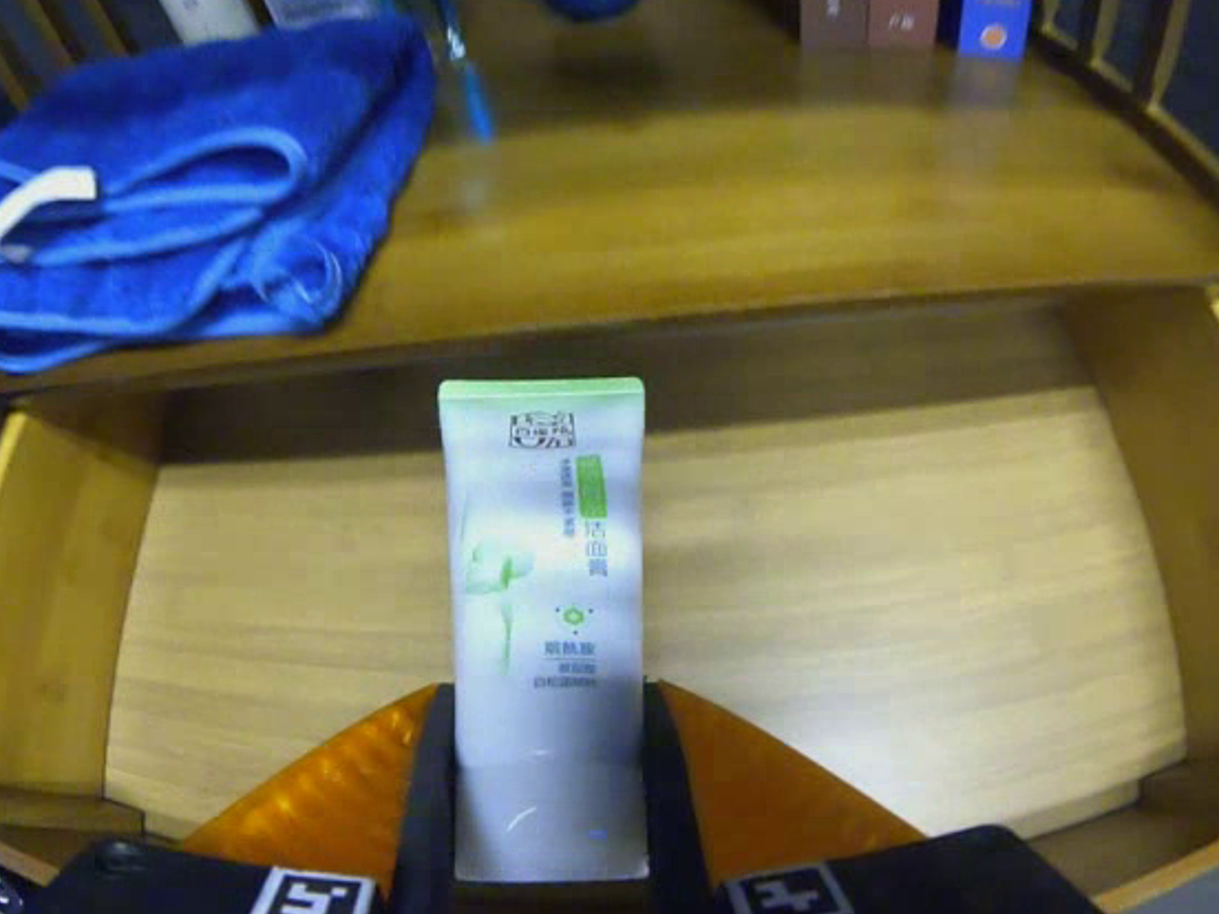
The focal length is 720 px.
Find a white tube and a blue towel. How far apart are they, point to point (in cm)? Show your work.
White tube: at (542, 438), depth ≈ 13.4 cm
Blue towel: at (257, 283), depth ≈ 20.9 cm
Offset in the image plane ≈ 10.3 cm
Depth offset = 20.9 - 13.4 = 7.5 cm
Straight-line distance = √(offset in the image plane² + depth offset²) = √(10.3² + 7.5²) = 12.7 cm
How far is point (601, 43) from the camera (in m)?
0.33
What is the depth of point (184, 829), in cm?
23.8
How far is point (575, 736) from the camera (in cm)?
12.0
